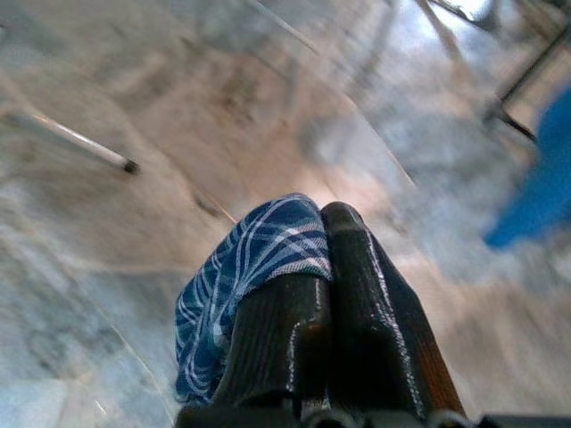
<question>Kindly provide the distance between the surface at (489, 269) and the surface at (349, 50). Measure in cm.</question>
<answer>72.3</answer>
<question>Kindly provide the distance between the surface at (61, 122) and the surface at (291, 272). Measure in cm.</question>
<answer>97.3</answer>
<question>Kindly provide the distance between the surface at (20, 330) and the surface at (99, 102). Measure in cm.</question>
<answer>53.2</answer>
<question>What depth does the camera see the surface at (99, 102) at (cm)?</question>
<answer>87.6</answer>
